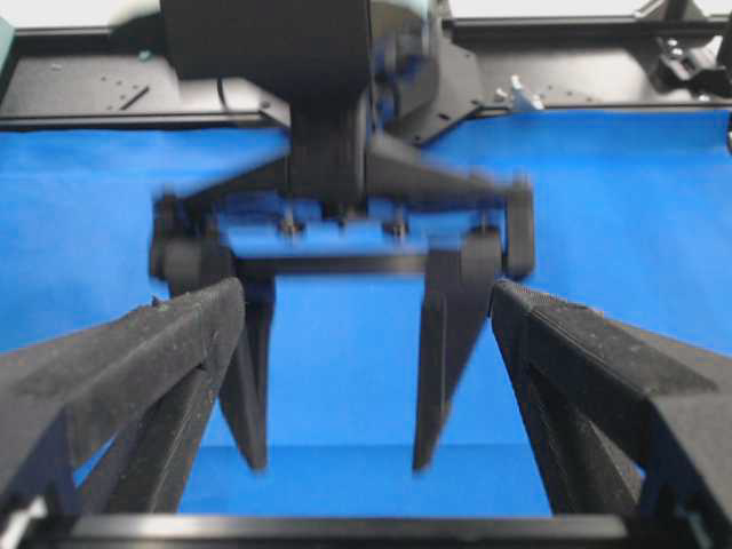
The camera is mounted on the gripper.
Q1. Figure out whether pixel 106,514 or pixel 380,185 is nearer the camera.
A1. Pixel 106,514.

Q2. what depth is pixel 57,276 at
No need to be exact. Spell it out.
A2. Twenty-one inches.

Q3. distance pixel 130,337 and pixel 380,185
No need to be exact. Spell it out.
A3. Six inches.

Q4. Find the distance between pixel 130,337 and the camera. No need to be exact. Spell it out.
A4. Five inches.

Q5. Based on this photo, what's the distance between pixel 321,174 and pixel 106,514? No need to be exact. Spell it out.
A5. Six inches.

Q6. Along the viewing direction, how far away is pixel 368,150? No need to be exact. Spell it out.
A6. Ten inches.

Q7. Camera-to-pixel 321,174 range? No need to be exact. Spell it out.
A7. Ten inches.

